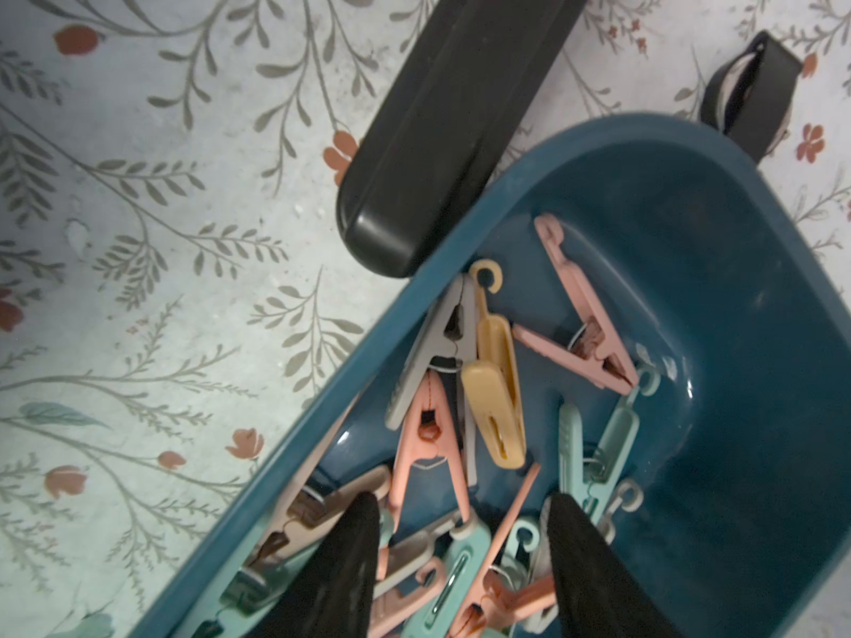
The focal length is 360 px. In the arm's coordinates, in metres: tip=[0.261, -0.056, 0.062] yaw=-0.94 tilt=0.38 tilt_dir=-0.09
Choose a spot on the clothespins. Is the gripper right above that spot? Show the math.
Clothespins: at (432, 436)
Where the gripper would land: (439, 439)
Gap right in the image ≈ -0.002 m
Gap up in the image ≈ 0.000 m
Image right, in the arm's axes = (cos(yaw), sin(yaw)) = (cos(-0.94), sin(-0.94)) = (0.590, -0.808)
Image up, in the arm's axes = (-sin(yaw), cos(yaw)) = (0.808, 0.590)
Move = gap right · image right + gap up · image up = -0.002 · (0.590, -0.808) + 0.000 · (0.808, 0.590) = (-0.001, 0.002) m
New position = tip + move = (0.261, -0.056) + (-0.001, 0.002) = (0.260, -0.054) m
Distance to move = √((-0.001)² + 0.002²) = 0.002 m
Lined up (within 0.02 m)? 0.002 < 0.02, so yes
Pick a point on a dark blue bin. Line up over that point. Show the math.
Dark blue bin: at (758, 309)
Where the gripper would land: (439, 439)
Gap right in the image ≈ 0.101 m
Gap up in the image ≈ 0.047 m
Image right, in the arm's axes = (cos(yaw), sin(yaw)) = (cos(-0.94), sin(-0.94)) = (0.590, -0.808)
Image up, in the arm's axes = (-sin(yaw), cos(yaw)) = (0.808, 0.590)
Move = gap right · image right + gap up · image up = 0.101 · (0.590, -0.808) + 0.047 · (0.808, 0.590) = (0.098, -0.054) m
New position = tip + move = (0.261, -0.056) + (0.098, -0.054) = (0.359, -0.110) m
Distance to move = √(0.098² + (-0.054)²) = 0.112 m
Lined up before moving (within 0.02 m)? 0.112 ≥ 0.02, so no
